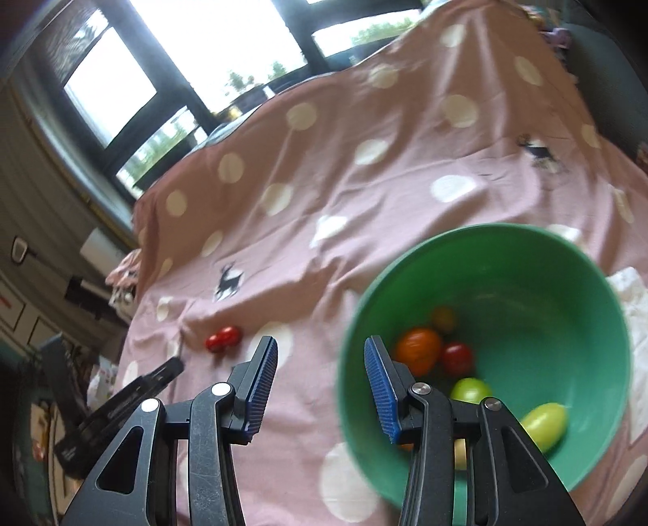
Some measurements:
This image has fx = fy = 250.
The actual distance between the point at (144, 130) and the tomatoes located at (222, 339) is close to 1213 mm.
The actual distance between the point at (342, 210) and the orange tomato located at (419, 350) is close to 254 mm.
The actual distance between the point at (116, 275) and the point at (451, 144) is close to 963 mm.
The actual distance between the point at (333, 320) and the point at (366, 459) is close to 146 mm.
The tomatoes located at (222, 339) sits 308 mm from the camera.
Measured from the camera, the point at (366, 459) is 111 mm away.
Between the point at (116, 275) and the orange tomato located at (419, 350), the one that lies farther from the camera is the point at (116, 275).
